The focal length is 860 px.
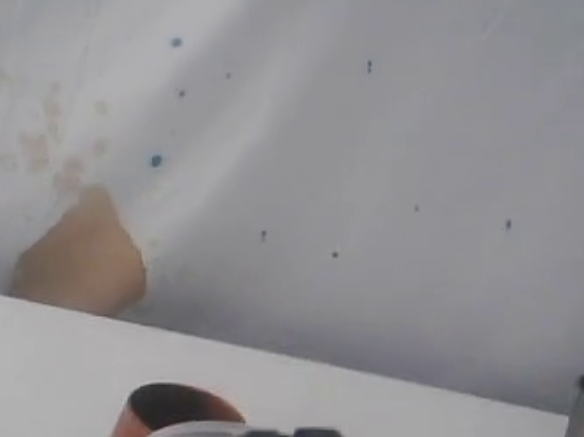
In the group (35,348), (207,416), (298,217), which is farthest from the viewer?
(298,217)

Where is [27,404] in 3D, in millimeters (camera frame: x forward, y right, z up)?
(549, -171, -120)

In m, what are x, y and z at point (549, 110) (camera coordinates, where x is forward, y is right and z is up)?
(0.749, 0.221, 0.092)

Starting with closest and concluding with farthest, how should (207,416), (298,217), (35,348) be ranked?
(207,416) < (35,348) < (298,217)

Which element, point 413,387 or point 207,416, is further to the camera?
point 413,387

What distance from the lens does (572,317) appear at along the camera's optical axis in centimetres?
81.4

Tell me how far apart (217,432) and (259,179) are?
423 mm

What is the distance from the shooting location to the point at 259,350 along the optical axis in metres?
0.778

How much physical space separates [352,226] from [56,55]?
0.284 m

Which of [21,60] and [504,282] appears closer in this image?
[21,60]

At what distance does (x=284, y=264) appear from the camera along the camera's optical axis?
75.8 cm

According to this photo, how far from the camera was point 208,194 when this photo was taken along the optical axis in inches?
28.73

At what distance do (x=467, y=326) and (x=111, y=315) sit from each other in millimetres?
327

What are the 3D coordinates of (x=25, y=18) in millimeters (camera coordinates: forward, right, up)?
(668, -205, 154)

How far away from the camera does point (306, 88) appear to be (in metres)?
0.714

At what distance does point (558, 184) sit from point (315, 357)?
267 mm

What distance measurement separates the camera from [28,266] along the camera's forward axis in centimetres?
72.6

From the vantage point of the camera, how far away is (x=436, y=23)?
712 millimetres

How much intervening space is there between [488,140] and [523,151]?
3.4 cm

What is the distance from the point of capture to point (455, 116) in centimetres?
73.8

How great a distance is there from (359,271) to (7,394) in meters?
0.333

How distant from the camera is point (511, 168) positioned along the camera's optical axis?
75.9cm

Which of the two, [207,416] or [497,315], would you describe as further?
[497,315]
